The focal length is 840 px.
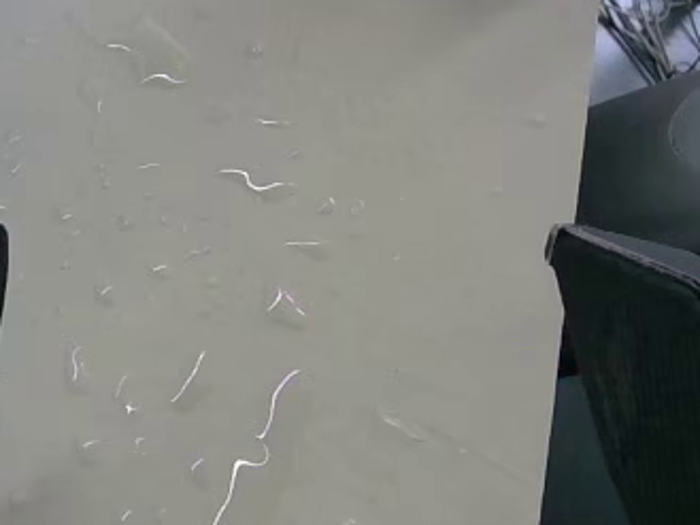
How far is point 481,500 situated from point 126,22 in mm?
140

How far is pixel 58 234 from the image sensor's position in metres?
0.170

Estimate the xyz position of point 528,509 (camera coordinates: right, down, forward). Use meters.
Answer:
(0.033, 0.047, 0.166)

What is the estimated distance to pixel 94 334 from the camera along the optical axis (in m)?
0.161

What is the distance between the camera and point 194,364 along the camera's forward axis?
16.3 cm

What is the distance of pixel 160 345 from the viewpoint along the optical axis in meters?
0.163

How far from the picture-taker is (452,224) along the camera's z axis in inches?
7.78

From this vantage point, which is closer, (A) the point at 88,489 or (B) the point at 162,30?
(A) the point at 88,489

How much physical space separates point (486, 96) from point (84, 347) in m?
0.124

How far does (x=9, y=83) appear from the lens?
18.6cm

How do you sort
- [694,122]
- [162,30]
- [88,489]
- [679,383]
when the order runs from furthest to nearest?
[694,122] > [162,30] > [88,489] > [679,383]

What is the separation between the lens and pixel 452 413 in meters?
0.173

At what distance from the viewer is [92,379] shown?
6.15 inches

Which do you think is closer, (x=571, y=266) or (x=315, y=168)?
(x=571, y=266)

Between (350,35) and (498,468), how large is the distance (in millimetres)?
118

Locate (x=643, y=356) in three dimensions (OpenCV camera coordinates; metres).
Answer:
(0.027, 0.009, 0.082)

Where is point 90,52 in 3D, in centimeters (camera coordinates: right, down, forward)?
(-6.4, -5.2, 19.7)

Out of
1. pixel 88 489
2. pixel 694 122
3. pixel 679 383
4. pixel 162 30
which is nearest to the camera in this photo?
pixel 679 383

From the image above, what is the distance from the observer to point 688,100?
338 millimetres

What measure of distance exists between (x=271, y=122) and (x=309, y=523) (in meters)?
0.094

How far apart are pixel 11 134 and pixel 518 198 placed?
0.394 ft

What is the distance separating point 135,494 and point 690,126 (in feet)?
0.882
